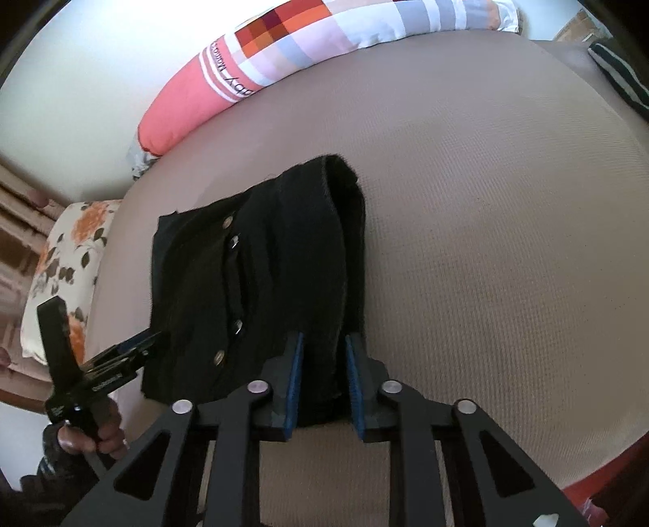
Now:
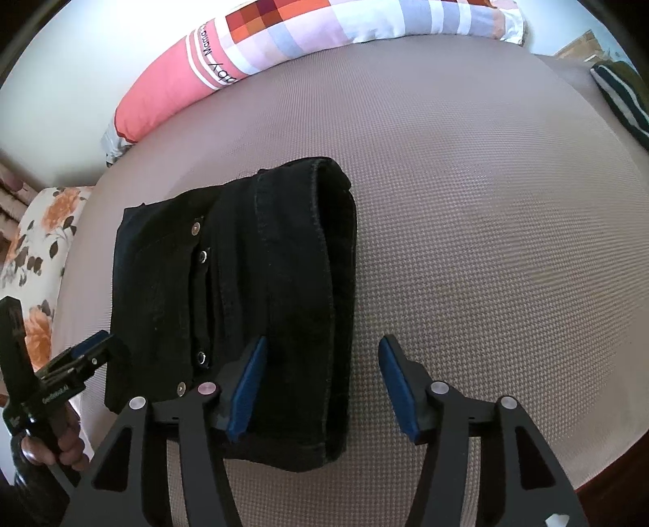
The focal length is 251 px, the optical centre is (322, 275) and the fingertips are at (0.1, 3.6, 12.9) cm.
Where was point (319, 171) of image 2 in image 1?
[327, 164]
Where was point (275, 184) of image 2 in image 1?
[294, 179]
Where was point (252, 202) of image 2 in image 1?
[277, 196]
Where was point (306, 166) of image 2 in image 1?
[318, 162]
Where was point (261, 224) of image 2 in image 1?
[286, 216]
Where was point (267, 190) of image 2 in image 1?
[289, 185]
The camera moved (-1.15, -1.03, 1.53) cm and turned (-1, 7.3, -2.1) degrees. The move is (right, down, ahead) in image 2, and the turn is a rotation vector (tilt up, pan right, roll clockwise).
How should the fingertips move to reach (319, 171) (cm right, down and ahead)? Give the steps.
In image 1: (327, 164)
Lens distortion: small
Corrected for the turn = (327, 164) rotated by (1, -7.3, 2.1) degrees = (299, 158)
Disparity in x = 299 - 319 = -20 px
Pixels from centre = 299 - 322 = -23 px
Depth = (focal length * move right - pixels from centre * move ahead) / disparity = (251 * (-1.15) - (-23) * 1.53) / (-20) = (-288.65 - (-35.19)) / (-20) = -253.46 / (-20) = 12.7 cm
Right of the camera ~ -0.2 cm
Down from the camera ~ -5.6 cm
Offset = (right, down, depth) - fingertips = (-0.2, -5.6, 12.7) - (0.1, 3.6, 12.9) = (-0.3, -9.2, -0.2) cm
Between the fingers? no
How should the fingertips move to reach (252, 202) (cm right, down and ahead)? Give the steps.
In image 1: (277, 196)
Lens distortion: too large to triangulate
Depth ~ 13.2 cm
Right of the camera ~ -3.9 cm
Down from the camera ~ -4.1 cm
Offset = (right, down, depth) - fingertips = (-3.9, -4.1, 13.2) - (0.1, 3.6, 12.9) = (-4.0, -7.7, 0.3) cm
Between the fingers? no
